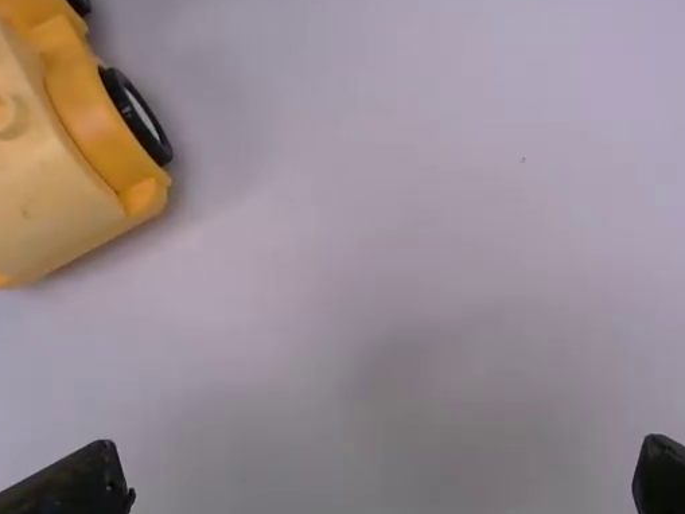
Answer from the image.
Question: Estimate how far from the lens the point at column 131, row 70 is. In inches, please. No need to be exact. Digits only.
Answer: 6

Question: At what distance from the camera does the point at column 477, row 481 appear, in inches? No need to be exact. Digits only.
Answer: 6

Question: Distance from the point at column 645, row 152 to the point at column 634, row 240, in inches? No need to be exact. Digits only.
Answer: 1

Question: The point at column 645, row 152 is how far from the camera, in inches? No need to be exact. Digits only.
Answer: 6

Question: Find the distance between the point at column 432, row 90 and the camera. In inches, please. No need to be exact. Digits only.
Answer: 6

